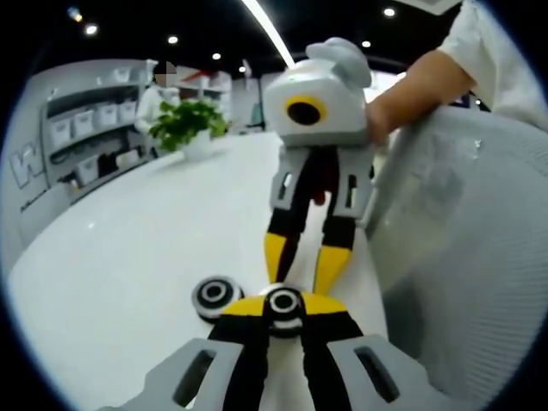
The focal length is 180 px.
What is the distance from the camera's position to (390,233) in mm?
205

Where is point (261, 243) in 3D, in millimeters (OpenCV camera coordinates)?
(-15, 45, 214)

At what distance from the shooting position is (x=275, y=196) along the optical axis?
0.160m

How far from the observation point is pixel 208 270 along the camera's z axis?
17.7 centimetres

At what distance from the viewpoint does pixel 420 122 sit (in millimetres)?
173

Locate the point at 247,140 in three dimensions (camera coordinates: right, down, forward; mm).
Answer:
(-179, -437, 1184)

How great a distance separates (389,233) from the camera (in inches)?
8.17

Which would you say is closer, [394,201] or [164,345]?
[164,345]

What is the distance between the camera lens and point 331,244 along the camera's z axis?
123 mm

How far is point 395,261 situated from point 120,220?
1.653 feet

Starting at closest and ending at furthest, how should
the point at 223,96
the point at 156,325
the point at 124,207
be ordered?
the point at 156,325 < the point at 124,207 < the point at 223,96

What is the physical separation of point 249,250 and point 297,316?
10.8 cm

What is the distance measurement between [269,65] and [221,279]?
18.249 feet

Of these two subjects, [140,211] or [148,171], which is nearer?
[140,211]

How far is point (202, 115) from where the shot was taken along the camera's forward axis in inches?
25.34

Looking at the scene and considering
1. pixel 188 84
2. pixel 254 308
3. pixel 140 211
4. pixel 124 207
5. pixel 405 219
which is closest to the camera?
pixel 254 308

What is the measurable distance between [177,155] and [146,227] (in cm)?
95.5

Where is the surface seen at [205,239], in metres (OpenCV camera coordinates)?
(-0.090, 0.044, 0.228)

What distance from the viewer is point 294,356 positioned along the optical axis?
0.310ft

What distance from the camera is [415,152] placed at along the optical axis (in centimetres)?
18.3

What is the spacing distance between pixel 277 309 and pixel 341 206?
8.7 centimetres

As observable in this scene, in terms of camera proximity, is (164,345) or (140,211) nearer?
(164,345)

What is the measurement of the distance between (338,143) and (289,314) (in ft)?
0.431
